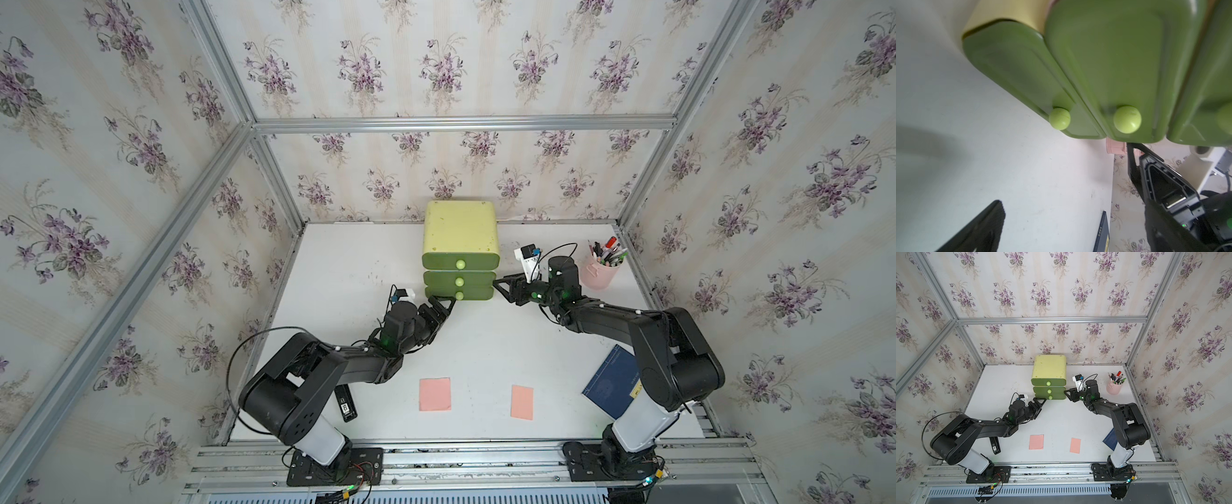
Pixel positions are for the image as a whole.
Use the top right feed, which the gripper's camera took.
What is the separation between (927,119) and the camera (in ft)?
0.34

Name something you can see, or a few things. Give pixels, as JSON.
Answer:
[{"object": "lowest knob", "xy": [1059, 119]}]

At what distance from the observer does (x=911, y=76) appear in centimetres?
9.7

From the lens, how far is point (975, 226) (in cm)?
7.4

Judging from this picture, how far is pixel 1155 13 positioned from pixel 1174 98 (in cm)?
5.9

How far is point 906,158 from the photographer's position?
9.8 cm

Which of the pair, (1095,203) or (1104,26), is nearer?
(1104,26)

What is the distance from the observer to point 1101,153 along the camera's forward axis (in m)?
0.47

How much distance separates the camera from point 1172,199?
19.3cm

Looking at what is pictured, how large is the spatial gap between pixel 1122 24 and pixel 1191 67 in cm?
4.8

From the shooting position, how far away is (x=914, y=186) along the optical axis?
0.10 metres

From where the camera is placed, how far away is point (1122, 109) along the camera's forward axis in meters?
0.11

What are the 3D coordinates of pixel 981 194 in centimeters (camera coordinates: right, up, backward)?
(-7.0, -5.5, -13.7)

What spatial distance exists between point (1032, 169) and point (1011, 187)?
0.104 ft

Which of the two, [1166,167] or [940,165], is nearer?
[940,165]

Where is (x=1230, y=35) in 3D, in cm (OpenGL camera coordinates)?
(7.1, 3.6, -5.6)

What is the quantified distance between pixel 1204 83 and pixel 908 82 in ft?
0.56

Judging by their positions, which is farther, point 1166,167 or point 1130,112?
point 1166,167
